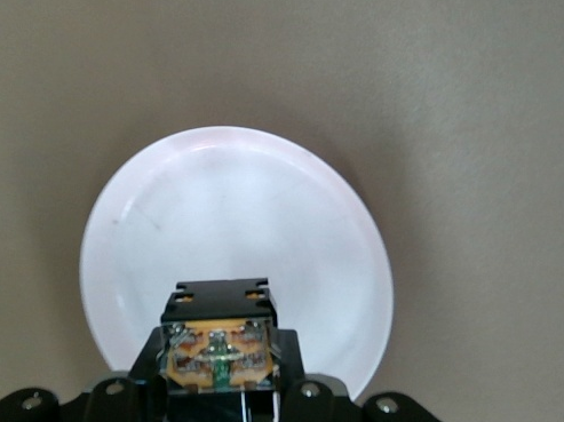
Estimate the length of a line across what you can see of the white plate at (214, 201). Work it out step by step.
Real size ≈ 18.2 cm
Opposite edges: (84, 237), (389, 272)
Size in the image = √((389 − 84)² + (272 − 237)²) = 307 px
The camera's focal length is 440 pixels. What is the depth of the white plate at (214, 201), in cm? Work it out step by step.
Depth = focal length × real size / size in the image = 440 × 18.2 / 307 = 26.1 cm
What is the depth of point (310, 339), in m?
0.254
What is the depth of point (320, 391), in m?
0.115
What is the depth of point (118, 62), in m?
0.272
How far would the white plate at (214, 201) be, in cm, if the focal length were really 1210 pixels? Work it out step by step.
Depth = focal length × real size / size in the image = 1210 × 18.2 / 307 = 71.7 cm
